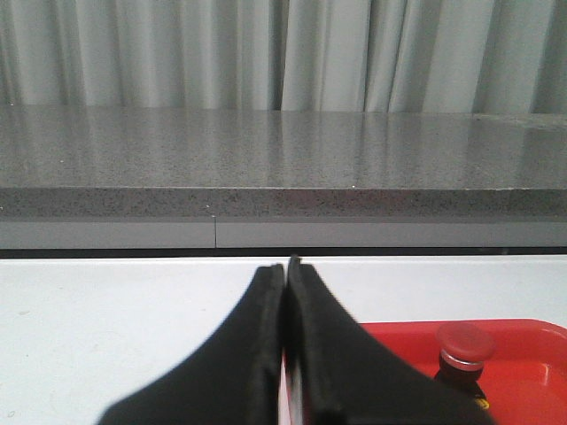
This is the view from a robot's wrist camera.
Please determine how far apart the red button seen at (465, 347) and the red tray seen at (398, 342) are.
The distance is about 98 millimeters.
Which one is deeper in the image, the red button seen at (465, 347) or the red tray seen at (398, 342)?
The red tray, it's more distant.
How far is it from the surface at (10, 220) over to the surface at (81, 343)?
Close to 226 millimeters.
